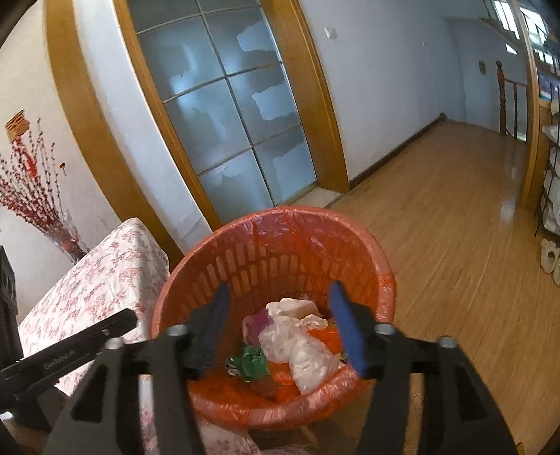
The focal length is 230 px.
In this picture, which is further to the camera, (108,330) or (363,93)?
(363,93)

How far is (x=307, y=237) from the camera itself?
1.064 feet

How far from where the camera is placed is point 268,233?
0.34 m

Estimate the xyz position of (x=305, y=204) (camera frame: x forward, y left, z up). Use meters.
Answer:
(1.717, -0.198, 0.176)

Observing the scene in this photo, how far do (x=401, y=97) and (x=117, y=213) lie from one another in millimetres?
2477

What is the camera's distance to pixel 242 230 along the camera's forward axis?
33.5 cm

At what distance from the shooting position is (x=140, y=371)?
0.199ft

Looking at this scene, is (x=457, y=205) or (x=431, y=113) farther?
(x=431, y=113)

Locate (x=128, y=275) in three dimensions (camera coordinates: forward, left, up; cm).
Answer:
(30.6, 25.2, -7.9)

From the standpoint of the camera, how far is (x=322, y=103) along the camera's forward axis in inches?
50.43

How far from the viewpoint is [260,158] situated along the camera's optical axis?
1.49m

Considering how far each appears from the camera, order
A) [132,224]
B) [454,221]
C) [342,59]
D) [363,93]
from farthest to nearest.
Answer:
1. [363,93]
2. [342,59]
3. [454,221]
4. [132,224]

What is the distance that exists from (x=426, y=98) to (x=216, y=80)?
2.54 m

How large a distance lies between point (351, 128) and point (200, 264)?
61.22 inches

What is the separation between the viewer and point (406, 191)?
1.48 m

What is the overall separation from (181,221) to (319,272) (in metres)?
0.87

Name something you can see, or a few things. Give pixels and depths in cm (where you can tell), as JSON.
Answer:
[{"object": "wooden floor", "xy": [446, 230], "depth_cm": 107.2}, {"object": "frosted glass door", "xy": [223, 113]}, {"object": "green wrapper", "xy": [250, 361], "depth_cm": 29.6}, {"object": "pinkish scrap", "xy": [255, 324], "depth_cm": 36.2}, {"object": "orange slatted basket", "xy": [246, 263], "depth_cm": 36.3}, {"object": "orange plastic bag", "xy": [386, 286], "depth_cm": 17.7}]

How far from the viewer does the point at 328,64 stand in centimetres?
117.4
